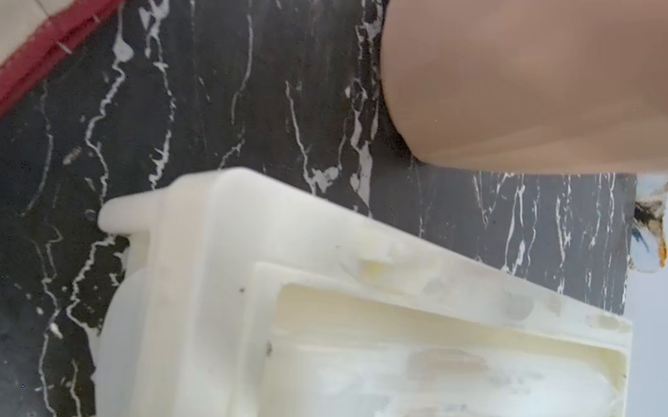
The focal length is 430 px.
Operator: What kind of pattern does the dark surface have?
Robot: It has thin, irregular white veins like marble.
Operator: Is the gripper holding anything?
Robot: No gripper fingers can be clearly seen, so nothing is plainly being held.
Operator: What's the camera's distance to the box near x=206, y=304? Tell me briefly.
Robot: From the lens, the box near x=206, y=304 is about 77 millimetres away.
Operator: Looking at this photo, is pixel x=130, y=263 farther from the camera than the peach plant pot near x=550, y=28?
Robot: nope
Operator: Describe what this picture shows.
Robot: A cream-coloured plastic object with a recessed face and a smooth peach-tan rounded object are on a dark surface with white veins, with a red-edged item in the top left corner.
